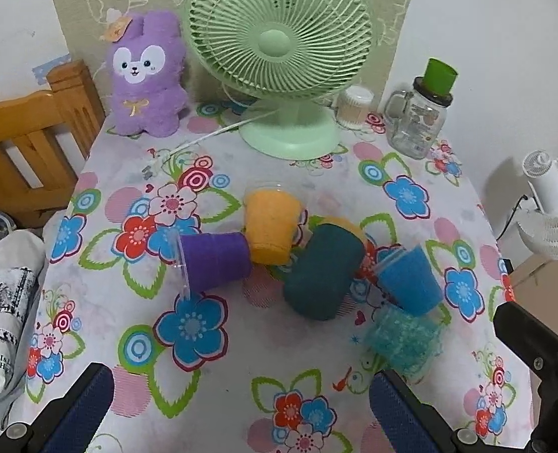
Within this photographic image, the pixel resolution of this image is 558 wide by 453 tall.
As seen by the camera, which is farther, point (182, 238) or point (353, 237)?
point (353, 237)

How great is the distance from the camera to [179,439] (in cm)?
24.8

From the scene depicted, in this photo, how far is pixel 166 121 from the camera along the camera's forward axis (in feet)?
1.573

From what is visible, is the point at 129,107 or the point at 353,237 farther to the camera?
the point at 129,107

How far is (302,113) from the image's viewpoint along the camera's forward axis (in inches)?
20.64

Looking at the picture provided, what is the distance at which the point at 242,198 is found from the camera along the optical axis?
432 mm

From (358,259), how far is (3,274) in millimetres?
634

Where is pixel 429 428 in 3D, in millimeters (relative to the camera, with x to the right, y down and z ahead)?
(46, 55, 67)

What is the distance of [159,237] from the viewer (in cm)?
38.3

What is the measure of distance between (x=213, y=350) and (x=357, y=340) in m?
0.165

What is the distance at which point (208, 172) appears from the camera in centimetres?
45.6

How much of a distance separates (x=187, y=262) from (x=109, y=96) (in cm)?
44.8

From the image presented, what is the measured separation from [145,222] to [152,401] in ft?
0.769

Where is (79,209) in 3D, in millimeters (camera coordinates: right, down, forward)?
(-298, -36, 398)

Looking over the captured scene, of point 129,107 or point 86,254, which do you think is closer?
point 86,254

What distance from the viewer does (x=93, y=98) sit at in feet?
1.570

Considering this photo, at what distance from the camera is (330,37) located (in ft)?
0.909

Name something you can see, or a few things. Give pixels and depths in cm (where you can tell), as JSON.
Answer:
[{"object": "desk", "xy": [216, 430], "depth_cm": 25.9}, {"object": "purple plush rabbit", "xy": [146, 76], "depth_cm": 41.4}, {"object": "glass mug-jar", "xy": [417, 121]}, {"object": "pale green fan", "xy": [279, 48], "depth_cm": 29.3}, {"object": "green tumbler", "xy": [439, 76], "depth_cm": 40.2}]
